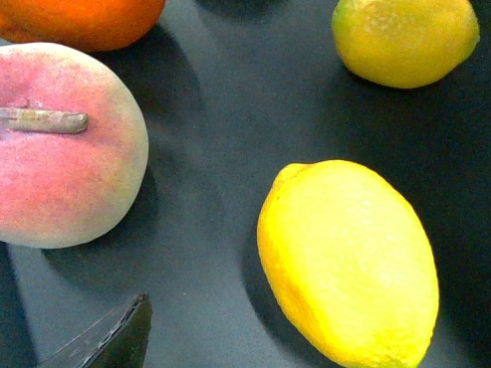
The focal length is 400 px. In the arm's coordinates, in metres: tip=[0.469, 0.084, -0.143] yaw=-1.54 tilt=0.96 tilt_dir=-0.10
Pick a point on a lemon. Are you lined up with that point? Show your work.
Lemon: pixel (347, 258)
Where the gripper would land if lowered straight down: (267, 344)
Error right in the picture ≈ 0.019 m
Error up in the picture ≈ 0.022 m
Picture right, in the arm's axes = (cos(yaw), sin(yaw)) = (cos(-1.54), sin(-1.54)) = (0.031, -1.000)
Picture up, in the arm's axes = (-sin(yaw), cos(yaw)) = (1.000, 0.031)
Move = error right × picture right + error up × picture up = 0.019 × (0.031, -1.000) + 0.022 × (1.000, 0.031) = (0.023, -0.018) m
New position = tip + move = (0.469, 0.084) + (0.023, -0.018) = (0.492, 0.066) m
Distance to move = √(0.023² + (-0.018)²) = 0.029 m
Lined up (within 0.02 m)? 0.029 ≥ 0.02, so no
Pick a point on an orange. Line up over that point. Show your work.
Orange: pixel (81, 12)
Where the gripper would land if lowered straight down: (267, 344)
Error right in the picture ≈ -0.096 m
Error up in the picture ≈ 0.136 m
Picture right, in the arm's axes = (cos(yaw), sin(yaw)) = (cos(-1.54), sin(-1.54)) = (0.031, -1.000)
Picture up, in the arm's axes = (-sin(yaw), cos(yaw)) = (1.000, 0.031)
Move = error right × picture right + error up × picture up = -0.096 × (0.031, -1.000) + 0.136 × (1.000, 0.031) = (0.133, 0.100) m
New position = tip + move = (0.469, 0.084) + (0.133, 0.100) = (0.602, 0.184) m
Distance to move = √(0.133² + 0.100²) = 0.166 m
Lined up already (within 0.02 m)? 0.166 ≥ 0.02, so no
